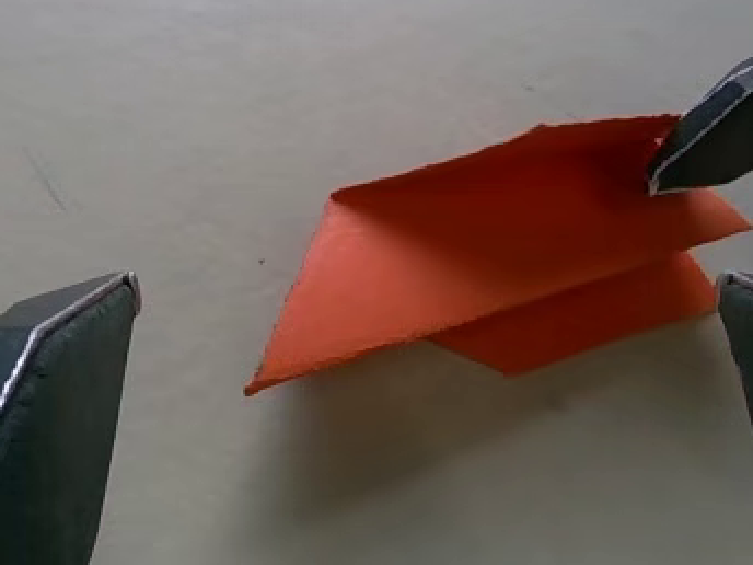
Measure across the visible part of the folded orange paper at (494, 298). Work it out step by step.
Physical size ≈ 5.2 cm
Edges: (451, 161), (518, 374)
Size in the image = √((518 - 451)² + (374 - 161)²) = 223 px
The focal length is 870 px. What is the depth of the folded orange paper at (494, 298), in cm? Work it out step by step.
Distance from the camera = focal length · physical size / size in the image = 870 · 5.2 / 223 = 20.3 cm
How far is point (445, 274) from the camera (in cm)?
18.5
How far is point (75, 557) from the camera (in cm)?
8.1
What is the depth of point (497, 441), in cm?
19.1
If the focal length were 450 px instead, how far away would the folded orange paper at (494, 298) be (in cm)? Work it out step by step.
Distance from the camera = focal length · physical size / size in the image = 450 · 5.2 / 223 = 10.5 cm
